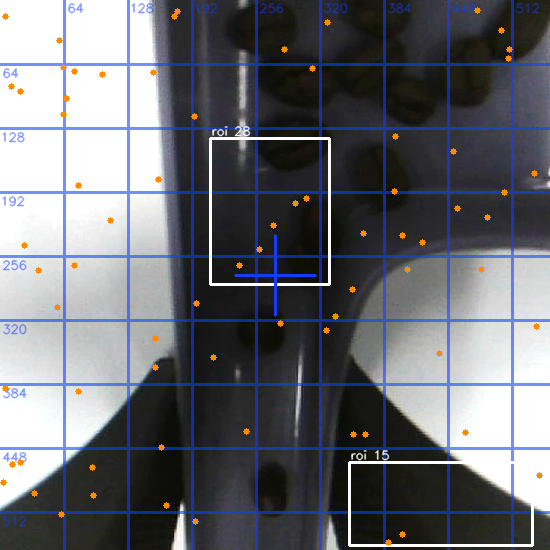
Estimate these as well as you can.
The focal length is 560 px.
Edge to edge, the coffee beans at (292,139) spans 1.0 centimetres.
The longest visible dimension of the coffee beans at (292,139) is 1.5 centimetres.
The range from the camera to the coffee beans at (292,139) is 11.2 centimetres.
